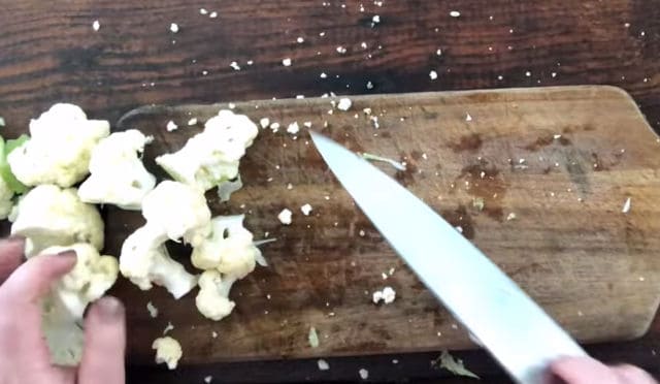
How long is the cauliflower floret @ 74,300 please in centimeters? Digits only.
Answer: 7.0
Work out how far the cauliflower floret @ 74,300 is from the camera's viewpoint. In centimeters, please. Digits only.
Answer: 77.7
